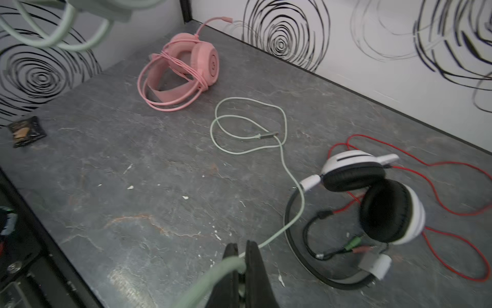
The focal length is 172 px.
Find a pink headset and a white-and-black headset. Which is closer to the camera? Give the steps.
Pink headset: at (205, 63), depth ≈ 43.8 cm
White-and-black headset: at (388, 210), depth ≈ 26.9 cm
Depths: 26.9 < 43.8
Closer: white-and-black headset
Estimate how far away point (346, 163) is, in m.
0.296
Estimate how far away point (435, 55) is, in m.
0.407
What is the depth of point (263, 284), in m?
0.064
